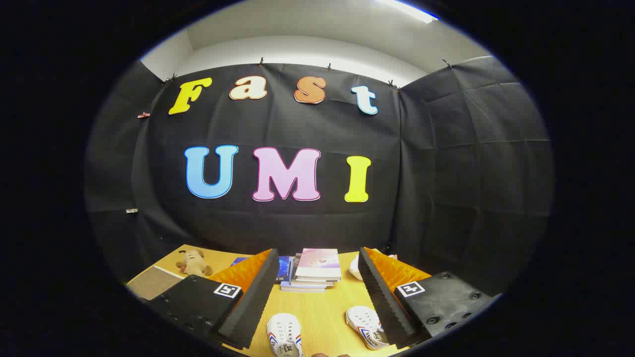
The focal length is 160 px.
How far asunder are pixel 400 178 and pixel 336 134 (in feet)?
1.769

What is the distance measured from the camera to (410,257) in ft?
2.878

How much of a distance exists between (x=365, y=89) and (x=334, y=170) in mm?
743

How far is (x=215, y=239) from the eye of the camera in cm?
75.0

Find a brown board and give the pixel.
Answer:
(154, 282)

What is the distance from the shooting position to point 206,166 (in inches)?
29.08

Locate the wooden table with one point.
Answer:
(322, 307)

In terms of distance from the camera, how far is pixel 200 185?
0.731 meters

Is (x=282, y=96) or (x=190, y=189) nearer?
(x=190, y=189)

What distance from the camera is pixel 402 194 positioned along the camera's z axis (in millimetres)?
992

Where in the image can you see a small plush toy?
(193, 263)

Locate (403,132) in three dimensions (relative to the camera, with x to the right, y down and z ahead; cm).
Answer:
(58.9, -43.5, 101.0)

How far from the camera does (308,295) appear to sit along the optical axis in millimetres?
439

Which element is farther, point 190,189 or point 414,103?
point 414,103

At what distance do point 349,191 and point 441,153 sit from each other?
63.0cm

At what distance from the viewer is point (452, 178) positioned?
0.694 m

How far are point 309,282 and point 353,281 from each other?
182 mm

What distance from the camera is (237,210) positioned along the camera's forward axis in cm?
77.8

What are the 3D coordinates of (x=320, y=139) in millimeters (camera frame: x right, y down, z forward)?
(-7, -296, 882)

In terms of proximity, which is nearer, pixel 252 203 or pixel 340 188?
pixel 252 203
